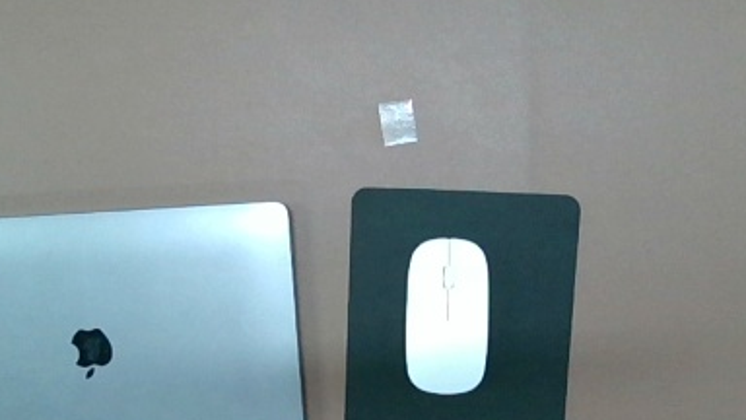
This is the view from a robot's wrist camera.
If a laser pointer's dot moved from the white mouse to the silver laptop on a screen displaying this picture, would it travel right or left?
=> Left
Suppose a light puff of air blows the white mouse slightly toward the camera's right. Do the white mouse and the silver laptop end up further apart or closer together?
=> Further apart
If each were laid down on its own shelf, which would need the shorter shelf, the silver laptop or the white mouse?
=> The white mouse
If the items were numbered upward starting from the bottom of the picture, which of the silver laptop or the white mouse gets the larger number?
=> The white mouse
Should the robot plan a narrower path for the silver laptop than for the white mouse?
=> No
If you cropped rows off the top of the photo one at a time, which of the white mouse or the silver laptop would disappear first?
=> The white mouse
